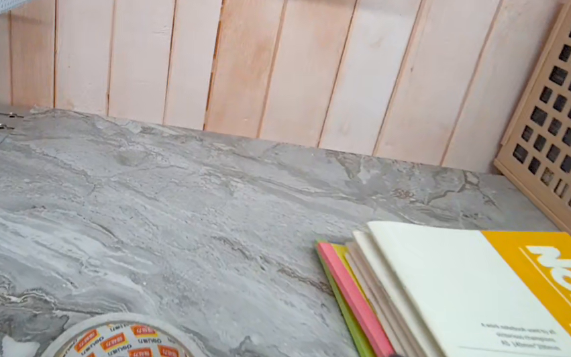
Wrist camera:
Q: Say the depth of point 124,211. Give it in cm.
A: ~35.5 cm
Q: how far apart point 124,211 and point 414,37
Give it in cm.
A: ~35.7 cm
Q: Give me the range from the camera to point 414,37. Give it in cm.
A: ~52.8 cm
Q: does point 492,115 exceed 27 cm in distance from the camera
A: yes
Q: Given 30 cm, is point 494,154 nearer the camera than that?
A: no
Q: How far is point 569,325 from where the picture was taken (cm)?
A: ~31.2 cm
